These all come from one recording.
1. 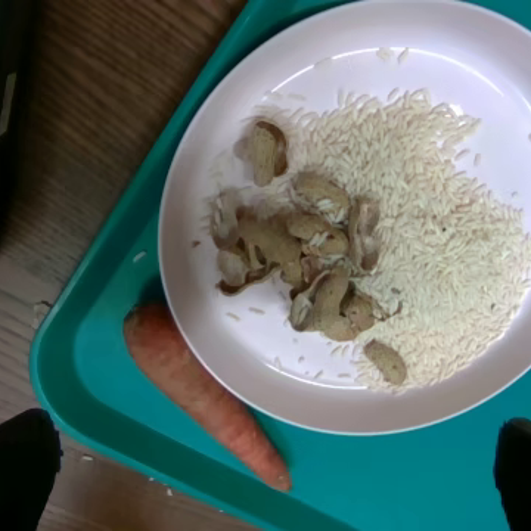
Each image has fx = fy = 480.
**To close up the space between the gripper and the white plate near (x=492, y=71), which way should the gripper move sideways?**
Right

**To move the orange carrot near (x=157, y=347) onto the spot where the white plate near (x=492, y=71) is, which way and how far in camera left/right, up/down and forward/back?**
Right 5 inches, up 4 inches, back 0 inches

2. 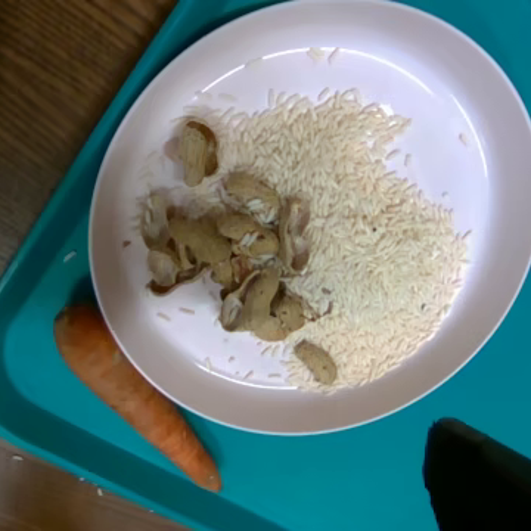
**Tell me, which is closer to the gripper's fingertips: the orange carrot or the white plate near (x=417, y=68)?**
The orange carrot

